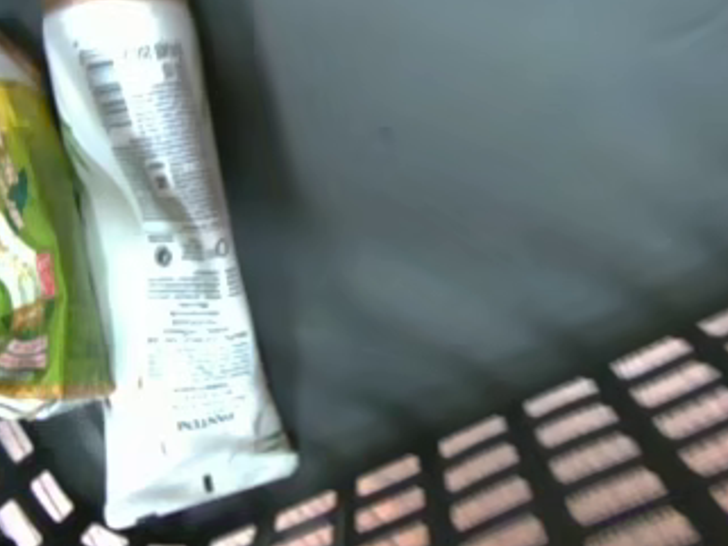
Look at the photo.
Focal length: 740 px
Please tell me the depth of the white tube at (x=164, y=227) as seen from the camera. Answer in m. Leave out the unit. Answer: 0.260
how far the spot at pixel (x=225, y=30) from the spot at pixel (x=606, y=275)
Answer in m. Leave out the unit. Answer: 0.173
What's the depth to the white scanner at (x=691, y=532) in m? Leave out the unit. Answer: not in view
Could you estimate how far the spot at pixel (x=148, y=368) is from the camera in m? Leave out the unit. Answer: 0.266
